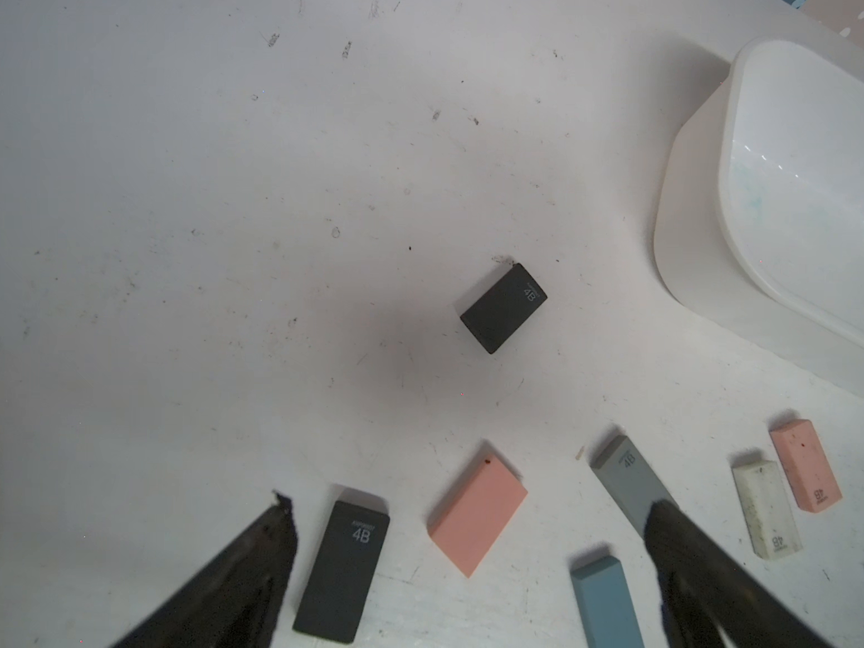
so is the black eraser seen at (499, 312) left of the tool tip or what No
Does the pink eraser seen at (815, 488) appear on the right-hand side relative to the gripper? Yes
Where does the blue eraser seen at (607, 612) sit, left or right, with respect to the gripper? Right
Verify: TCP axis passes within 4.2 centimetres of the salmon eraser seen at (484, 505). No
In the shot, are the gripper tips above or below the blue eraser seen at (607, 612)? Above
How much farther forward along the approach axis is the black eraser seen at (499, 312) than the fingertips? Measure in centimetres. 11.4 centimetres
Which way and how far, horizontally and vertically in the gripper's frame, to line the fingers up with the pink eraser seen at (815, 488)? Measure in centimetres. 20.5 centimetres right / 10.1 centimetres down
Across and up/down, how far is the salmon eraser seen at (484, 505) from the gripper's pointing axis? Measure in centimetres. 0.9 centimetres right / 6.8 centimetres down
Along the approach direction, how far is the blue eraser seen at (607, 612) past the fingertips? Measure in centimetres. 3.4 centimetres
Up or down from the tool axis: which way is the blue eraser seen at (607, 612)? Down
